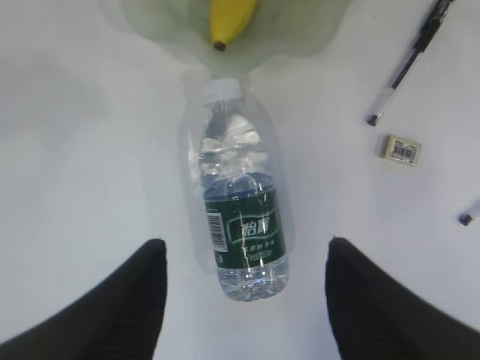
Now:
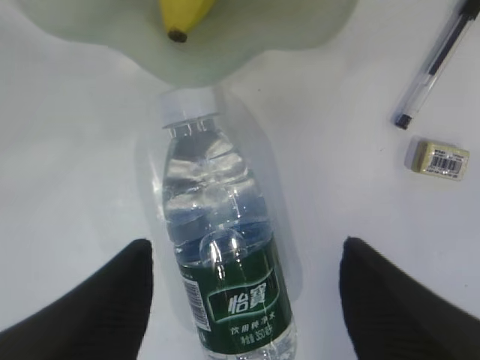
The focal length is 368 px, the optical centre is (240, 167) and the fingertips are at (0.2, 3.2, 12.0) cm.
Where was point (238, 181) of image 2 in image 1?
[253, 147]
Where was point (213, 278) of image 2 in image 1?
[233, 209]
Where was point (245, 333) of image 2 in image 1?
[252, 252]
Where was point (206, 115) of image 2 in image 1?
[234, 99]
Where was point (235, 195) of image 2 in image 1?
[251, 156]
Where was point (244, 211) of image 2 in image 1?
[257, 167]
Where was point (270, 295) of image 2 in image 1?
[272, 227]
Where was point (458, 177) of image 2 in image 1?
[413, 163]
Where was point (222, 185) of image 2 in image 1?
[241, 149]
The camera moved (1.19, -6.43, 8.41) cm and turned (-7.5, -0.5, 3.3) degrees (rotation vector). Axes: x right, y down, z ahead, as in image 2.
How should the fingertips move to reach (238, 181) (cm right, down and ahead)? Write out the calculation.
Same point in image 1: (253, 147)
Lens distortion: small
With the camera's turn undone = (253, 147) rotated by (7.5, 0.5, -3.3) degrees = (254, 97)
Parallax in y = 97 - 181 = -84 px
Pixels from centre = 97 - 167 = -70 px
Depth = (focal length * move down - pixels from centre * move ahead) / parallax = (368 * (-6.43) - (-70) * 8.41) / (-84) = (-2366.24 - (-588.7)) / (-84) = -1777.54 / (-84) = 21.2 cm
Right of the camera = (x - centre x) * depth / focal length = (238 - 240) * 21.2 / 368 = -0.1 cm
Down from the camera = (y - centre y) * depth / focal length = (181 - 167) * 21.2 / 368 = 0.8 cm
Offset = (right, down, depth) - fingertips = (-0.1, 0.8, 21.2) - (0.2, 3.2, 12.0) = (-0.3, -2.4, 9.2) cm
Between the fingers? no
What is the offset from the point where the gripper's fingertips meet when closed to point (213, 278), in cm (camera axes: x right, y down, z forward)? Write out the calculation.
Same point in image 1: (233, 209)
Lens distortion: small
With the camera's turn undone = (233, 209) rotated by (7.5, 0.5, -3.3) degrees = (237, 161)
Parallax in y = 161 - 278 = -117 px
Pixels from centre = 161 - 167 = -6 px
Depth = (focal length * move down - pixels from centre * move ahead) / parallax = (368 * (-6.43) - (-6) * 8.41) / (-117) = (-2366.24 - (-50.46)) / (-117) = -2315.78 / (-117) = 19.8 cm
Right of the camera = (x - centre x) * depth / focal length = (213 - 240) * 19.8 / 368 = -1.5 cm
Down from the camera = (y - centre y) * depth / focal length = (278 - 167) * 19.8 / 368 = 6.0 cm
Offset = (right, down, depth) - fingertips = (-1.5, 6.0, 19.8) - (0.2, 3.2, 12.0) = (-1.7, 2.8, 7.8) cm
Between the fingers? no
